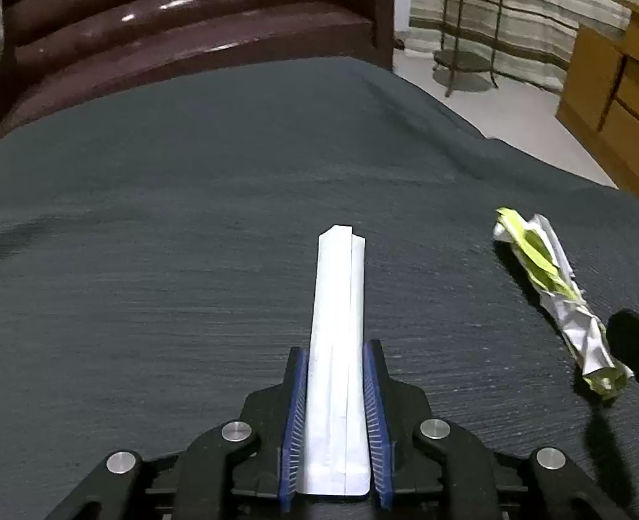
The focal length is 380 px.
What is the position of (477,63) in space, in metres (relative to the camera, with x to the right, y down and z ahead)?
(0.735, -0.931, 1.514)

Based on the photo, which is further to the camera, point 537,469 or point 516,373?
point 516,373

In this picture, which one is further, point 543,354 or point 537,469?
point 543,354

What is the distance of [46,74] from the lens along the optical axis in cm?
131.0

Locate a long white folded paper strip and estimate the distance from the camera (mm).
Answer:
[338,319], 134 mm

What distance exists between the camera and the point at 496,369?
0.436ft

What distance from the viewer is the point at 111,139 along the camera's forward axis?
0.305 meters

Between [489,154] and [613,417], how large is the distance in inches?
8.58

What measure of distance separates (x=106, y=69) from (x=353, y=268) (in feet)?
5.271

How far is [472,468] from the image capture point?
0.202 feet

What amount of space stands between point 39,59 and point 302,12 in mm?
1286

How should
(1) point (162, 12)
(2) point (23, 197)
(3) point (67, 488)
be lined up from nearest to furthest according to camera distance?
(3) point (67, 488)
(2) point (23, 197)
(1) point (162, 12)

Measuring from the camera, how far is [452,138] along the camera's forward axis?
11.34 inches

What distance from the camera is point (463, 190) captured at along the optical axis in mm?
202

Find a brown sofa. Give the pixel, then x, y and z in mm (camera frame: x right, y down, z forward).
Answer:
(180, 8), at (-651, -1154, 1393)

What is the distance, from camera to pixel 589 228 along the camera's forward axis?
178 millimetres

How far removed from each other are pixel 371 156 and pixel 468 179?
0.231ft

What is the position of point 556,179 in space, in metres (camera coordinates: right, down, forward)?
(0.161, -0.055, 0.219)

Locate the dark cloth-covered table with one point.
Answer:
(112,251)

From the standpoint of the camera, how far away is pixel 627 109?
36.47 inches
